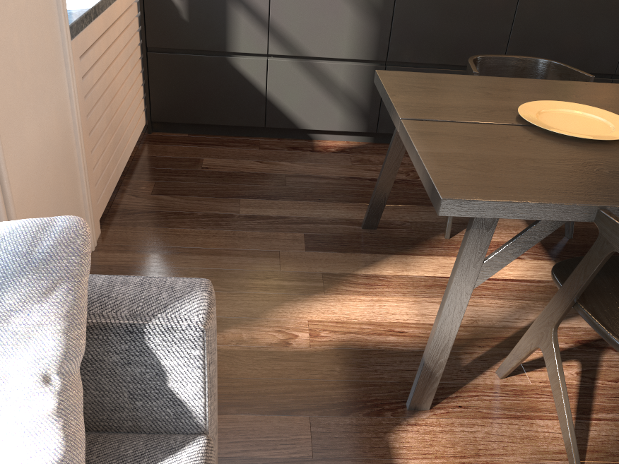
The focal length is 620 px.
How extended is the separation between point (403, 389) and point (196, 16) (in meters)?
2.23

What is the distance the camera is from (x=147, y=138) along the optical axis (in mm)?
3451

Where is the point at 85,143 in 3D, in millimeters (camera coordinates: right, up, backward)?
(-815, 320, -2283)

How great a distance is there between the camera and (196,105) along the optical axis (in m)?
3.44

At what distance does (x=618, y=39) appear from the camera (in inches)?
133

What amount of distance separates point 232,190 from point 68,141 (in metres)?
0.97

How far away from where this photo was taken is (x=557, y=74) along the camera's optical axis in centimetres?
277

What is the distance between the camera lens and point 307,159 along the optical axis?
3349mm

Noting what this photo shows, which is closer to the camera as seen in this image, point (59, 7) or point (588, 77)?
point (59, 7)

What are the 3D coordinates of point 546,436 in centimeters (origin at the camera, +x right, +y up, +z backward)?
(67, -58, -174)

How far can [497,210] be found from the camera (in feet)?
4.89

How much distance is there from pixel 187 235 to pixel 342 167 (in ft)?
3.44

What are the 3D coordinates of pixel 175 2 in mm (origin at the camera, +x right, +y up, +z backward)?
(-667, 1139, -3178)

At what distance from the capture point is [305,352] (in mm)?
1983

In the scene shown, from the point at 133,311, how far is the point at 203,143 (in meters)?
2.48

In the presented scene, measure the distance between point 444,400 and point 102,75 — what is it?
5.99ft

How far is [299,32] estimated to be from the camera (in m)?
3.28

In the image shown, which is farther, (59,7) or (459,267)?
(59,7)

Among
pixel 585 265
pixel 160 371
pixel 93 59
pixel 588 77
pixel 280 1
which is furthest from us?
pixel 280 1

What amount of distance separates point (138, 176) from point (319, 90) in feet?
3.59

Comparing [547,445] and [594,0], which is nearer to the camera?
[547,445]

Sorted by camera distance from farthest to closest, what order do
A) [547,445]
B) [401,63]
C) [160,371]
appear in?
[401,63], [547,445], [160,371]

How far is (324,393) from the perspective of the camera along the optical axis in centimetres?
183
